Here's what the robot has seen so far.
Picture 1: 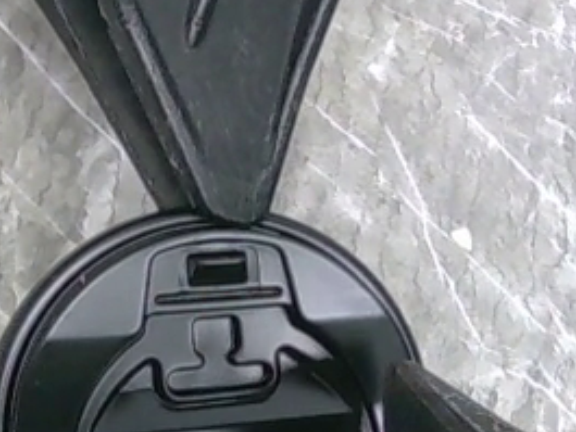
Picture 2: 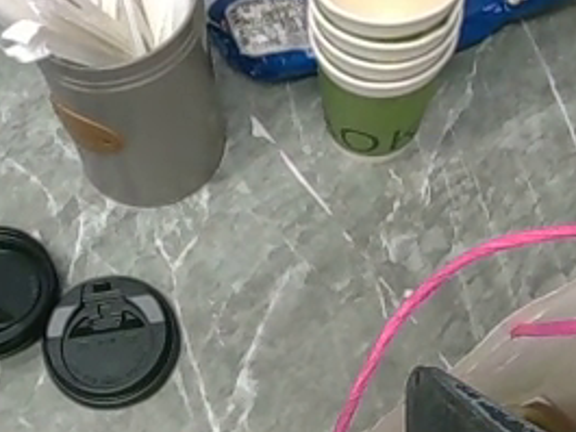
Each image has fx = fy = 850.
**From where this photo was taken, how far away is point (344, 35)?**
Approx. 18.9 in.

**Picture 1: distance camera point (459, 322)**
Approx. 13.2 in.

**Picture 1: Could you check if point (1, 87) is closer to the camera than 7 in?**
No.

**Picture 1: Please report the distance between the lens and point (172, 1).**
Approx. 6.2 in.

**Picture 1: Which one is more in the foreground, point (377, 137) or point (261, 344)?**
Point (261, 344).

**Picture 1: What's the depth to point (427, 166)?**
Approx. 14.2 in.

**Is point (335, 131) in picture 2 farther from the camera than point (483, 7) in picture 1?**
Yes.

